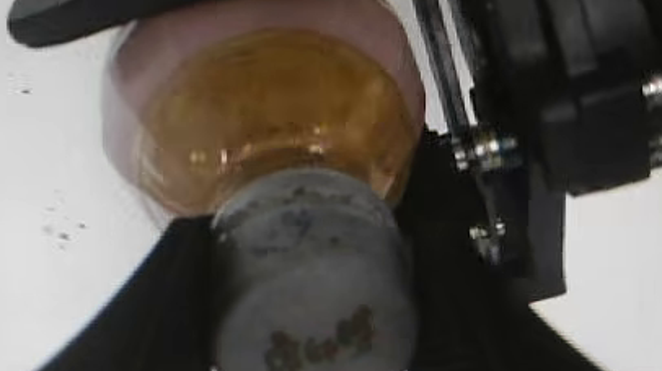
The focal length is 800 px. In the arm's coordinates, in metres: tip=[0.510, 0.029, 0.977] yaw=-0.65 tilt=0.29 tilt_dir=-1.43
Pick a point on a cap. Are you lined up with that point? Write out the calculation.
Cap: pixel (317, 319)
Going straight down, the gripper lands at: (315, 284)
Offset right in the picture ≈ -0.003 m
Offset up in the picture ≈ 0.011 m (measured parallel to the ground, though from here the point appears below the landing spot)
Picture right, in the arm's axes = (cos(yaw), sin(yaw)) = (cos(-0.65), sin(-0.65)) = (0.796, -0.605)
Picture up, in the arm's axes = (-sin(yaw), cos(yaw)) = (0.605, 0.796)
Move = offset right * picture right + offset up * picture up = -0.003 * (0.796, -0.605) + 0.011 * (0.605, 0.796) = (0.004, 0.011) m
Target = tip + move = (0.510, 0.029) + (0.004, 0.011) = (0.514, 0.040) m
Length of the move = sqrt(0.004^2 + 0.011^2) = 0.012 m
Lined up (within 0.02 m)? 0.012 < 0.02, so yes
